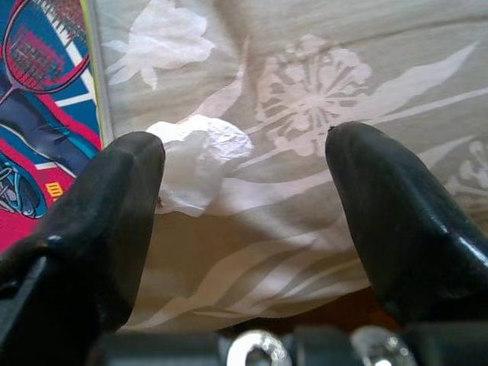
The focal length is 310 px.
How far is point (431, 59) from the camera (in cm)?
12.8
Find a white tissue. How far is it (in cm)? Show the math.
Pixel: (206, 148)
Edge pixels: (197, 115), (207, 205)
Span in the image = √((207 - 197)² + (205 - 115)²) = 91 px
True span ≈ 3.6 cm
Depth = focal length · true span / span in the image = 310 · 3.6 / 91 = 12.3 cm
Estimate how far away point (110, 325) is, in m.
0.064
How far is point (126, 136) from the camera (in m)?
0.084
